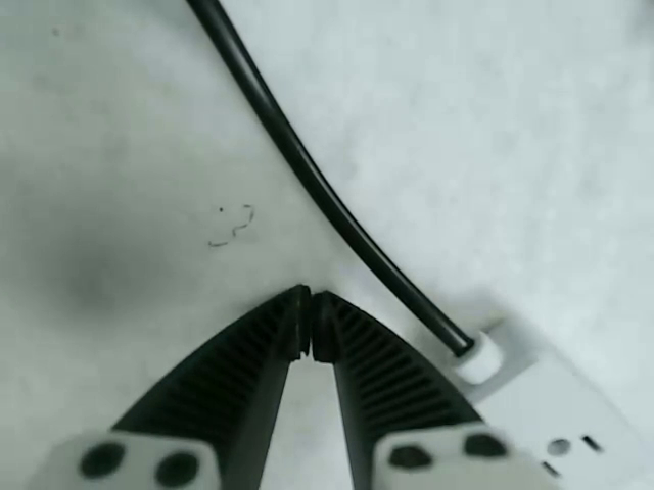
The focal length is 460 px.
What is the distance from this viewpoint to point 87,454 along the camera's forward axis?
0.070m

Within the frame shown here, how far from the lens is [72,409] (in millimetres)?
147

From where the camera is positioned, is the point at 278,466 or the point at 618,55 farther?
the point at 278,466

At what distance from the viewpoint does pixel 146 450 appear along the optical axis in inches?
2.79

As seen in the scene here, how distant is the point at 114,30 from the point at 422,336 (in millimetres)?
106

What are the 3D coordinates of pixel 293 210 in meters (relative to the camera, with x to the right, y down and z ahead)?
(-0.007, -0.007, 0.115)

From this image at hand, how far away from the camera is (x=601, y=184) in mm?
110

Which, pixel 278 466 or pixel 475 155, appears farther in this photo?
pixel 278 466

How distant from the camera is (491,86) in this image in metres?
0.102

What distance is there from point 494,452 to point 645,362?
0.277 feet

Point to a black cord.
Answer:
(307, 162)

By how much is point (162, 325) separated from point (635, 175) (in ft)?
0.415

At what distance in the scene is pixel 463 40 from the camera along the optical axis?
3.87 inches

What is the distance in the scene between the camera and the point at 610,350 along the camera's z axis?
0.423 feet

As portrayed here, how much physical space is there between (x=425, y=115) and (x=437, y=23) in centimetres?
1.9

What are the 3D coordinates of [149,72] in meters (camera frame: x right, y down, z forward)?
(-0.038, -0.037, 0.103)

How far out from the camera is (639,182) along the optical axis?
0.361ft
